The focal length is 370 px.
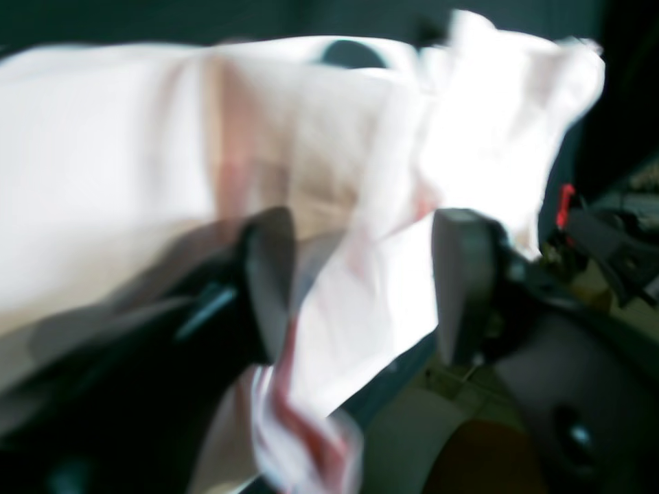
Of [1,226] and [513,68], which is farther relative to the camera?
[513,68]

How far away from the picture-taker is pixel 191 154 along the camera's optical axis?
13.3cm

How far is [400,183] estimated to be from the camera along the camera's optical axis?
19.1 centimetres

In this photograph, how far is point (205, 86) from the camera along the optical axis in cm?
13.0

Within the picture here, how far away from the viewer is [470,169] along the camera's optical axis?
23.8 centimetres

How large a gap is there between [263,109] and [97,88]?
50 mm

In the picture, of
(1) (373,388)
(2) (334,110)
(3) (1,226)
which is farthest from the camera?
(1) (373,388)

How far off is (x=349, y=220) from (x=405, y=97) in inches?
2.63

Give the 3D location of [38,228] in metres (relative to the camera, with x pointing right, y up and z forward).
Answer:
(-0.081, 0.005, 0.114)

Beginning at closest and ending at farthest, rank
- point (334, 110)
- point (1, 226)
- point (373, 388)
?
point (1, 226) → point (334, 110) → point (373, 388)

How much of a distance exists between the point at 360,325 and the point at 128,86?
5.63 inches

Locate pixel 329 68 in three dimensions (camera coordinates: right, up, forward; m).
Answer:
(0.000, 0.073, 0.154)

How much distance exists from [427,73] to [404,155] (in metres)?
0.048

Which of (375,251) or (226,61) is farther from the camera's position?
(375,251)

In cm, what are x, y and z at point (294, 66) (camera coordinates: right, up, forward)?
(-1.3, 6.9, 14.5)

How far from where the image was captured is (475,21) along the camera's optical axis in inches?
8.15

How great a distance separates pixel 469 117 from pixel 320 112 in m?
0.117

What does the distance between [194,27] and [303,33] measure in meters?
0.043

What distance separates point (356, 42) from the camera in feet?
0.538

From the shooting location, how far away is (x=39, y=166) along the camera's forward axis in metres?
0.110

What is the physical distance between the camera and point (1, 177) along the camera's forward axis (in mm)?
105

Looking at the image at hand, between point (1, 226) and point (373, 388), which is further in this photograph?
point (373, 388)

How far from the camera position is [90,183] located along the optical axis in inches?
4.67
